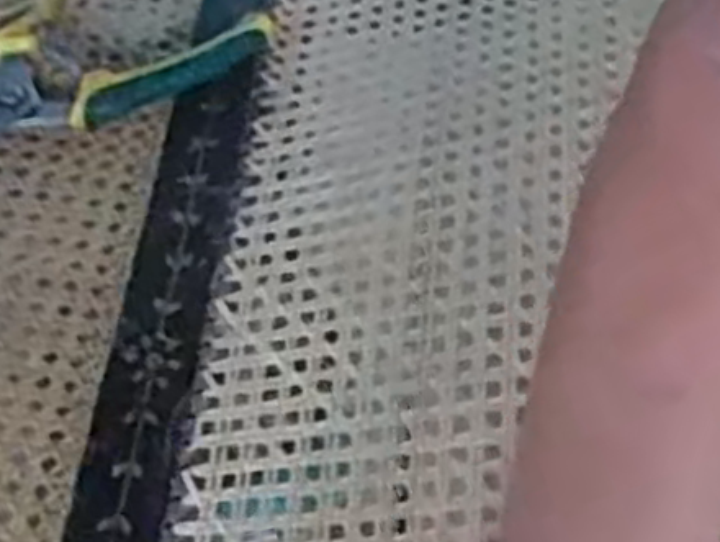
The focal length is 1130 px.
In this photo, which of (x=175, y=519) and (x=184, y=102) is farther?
(x=184, y=102)

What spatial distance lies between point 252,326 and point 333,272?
0.043 meters

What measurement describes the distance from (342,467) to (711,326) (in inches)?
6.94

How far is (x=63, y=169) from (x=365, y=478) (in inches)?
9.13

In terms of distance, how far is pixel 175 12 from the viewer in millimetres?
629

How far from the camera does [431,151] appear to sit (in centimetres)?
52.2

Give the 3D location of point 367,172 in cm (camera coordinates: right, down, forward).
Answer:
(0.3, -4.5, 52.4)

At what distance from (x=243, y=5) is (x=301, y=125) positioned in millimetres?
112

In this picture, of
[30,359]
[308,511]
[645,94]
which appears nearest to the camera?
[645,94]

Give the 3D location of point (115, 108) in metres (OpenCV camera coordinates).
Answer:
(-0.122, -0.081, 0.565)

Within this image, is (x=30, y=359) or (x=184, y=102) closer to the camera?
(x=30, y=359)

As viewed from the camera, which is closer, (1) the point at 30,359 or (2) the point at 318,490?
(2) the point at 318,490

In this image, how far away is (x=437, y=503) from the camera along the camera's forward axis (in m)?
0.408

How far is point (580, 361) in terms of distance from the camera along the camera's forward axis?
0.313 m

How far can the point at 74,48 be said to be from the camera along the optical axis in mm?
592

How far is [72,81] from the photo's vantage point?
577 millimetres

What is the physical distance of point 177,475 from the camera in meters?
0.460

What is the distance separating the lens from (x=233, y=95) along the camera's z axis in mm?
583

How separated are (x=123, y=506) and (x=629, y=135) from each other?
250mm

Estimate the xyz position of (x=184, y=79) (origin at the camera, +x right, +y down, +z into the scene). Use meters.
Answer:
(-0.090, -0.097, 0.578)

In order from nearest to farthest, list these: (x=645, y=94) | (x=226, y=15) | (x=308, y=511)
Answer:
(x=645, y=94) < (x=308, y=511) < (x=226, y=15)

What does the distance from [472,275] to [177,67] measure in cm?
20.8

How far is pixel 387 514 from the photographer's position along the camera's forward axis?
41.4 centimetres
